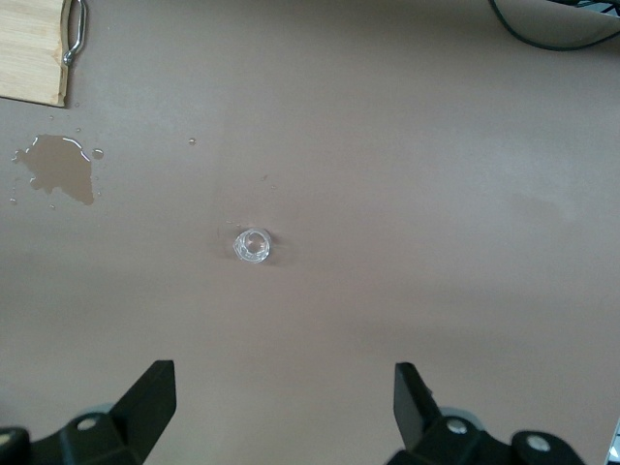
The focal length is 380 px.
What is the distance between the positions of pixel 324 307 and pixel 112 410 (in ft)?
1.670

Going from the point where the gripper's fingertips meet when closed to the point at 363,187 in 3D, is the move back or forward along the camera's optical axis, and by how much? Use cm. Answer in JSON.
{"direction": "forward", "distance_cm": 42.3}

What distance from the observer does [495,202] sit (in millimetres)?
595

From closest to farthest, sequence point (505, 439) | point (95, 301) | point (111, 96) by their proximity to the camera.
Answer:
point (111, 96) → point (95, 301) → point (505, 439)

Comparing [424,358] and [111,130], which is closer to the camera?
[111,130]

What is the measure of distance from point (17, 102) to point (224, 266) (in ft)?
1.295

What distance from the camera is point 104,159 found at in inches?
22.55

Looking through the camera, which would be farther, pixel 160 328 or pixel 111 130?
pixel 160 328

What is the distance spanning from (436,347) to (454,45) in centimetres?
47.9

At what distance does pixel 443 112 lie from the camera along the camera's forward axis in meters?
0.573

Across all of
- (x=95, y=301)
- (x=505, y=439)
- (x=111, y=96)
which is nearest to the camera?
(x=111, y=96)

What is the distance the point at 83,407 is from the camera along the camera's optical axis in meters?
0.628

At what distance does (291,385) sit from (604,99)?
2.214ft

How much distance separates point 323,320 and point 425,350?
0.181 metres

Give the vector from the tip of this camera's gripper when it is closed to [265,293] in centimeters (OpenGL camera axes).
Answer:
(-6.4, -3.6, -44.3)

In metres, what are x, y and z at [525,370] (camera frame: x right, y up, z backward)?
(0.365, -0.234, -0.635)

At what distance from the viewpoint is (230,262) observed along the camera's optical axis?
0.599m

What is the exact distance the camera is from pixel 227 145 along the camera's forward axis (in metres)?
0.574

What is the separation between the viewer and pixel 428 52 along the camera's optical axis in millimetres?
561

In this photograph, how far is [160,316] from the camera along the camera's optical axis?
0.609 metres

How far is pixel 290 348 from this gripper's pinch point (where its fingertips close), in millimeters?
476

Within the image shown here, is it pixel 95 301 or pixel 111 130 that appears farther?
pixel 95 301

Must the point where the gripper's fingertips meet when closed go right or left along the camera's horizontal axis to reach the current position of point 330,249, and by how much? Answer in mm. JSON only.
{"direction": "right", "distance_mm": 40}

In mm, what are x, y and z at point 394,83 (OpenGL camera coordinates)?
(125, 228, -566)

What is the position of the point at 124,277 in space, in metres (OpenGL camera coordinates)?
(-0.302, -0.070, -0.599)

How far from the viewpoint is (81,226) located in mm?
586

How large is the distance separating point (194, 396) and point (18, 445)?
0.591m
